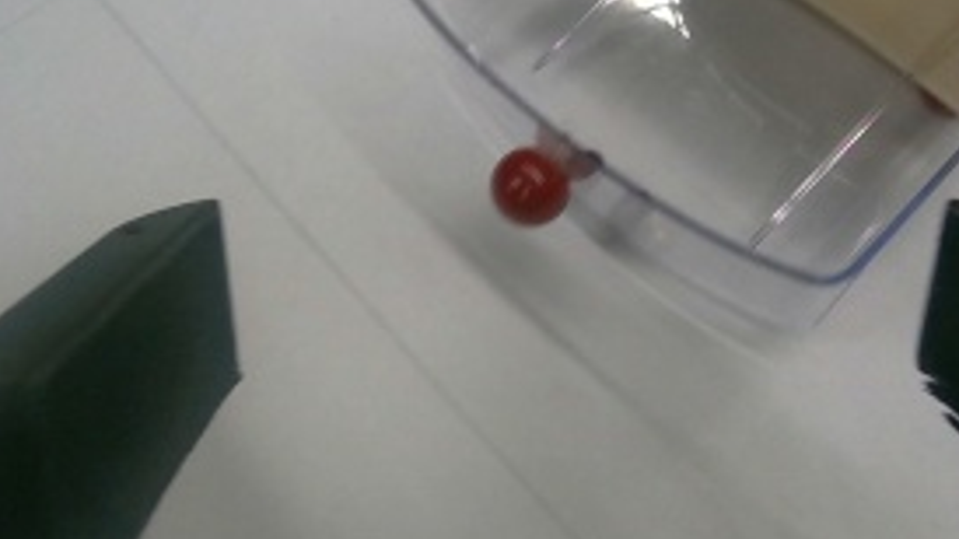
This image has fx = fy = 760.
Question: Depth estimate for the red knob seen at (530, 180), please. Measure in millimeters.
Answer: The camera is 157 millimeters from the red knob seen at (530, 180).

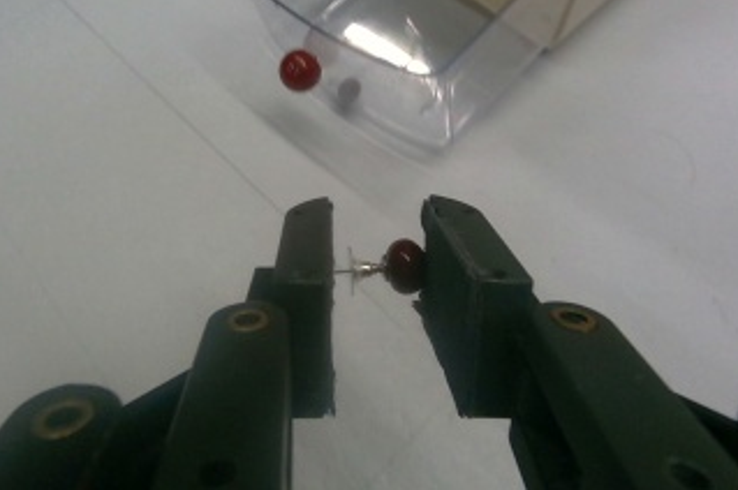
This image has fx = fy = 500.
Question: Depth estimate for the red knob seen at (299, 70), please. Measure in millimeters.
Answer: The camera is 199 millimeters from the red knob seen at (299, 70).

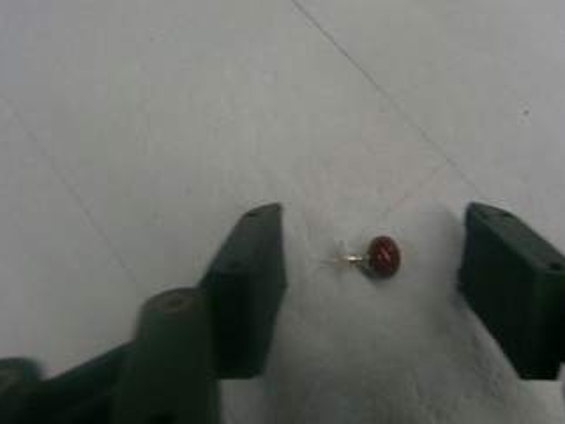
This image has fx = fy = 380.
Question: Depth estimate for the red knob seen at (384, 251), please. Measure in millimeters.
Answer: The camera is 100 millimeters from the red knob seen at (384, 251).

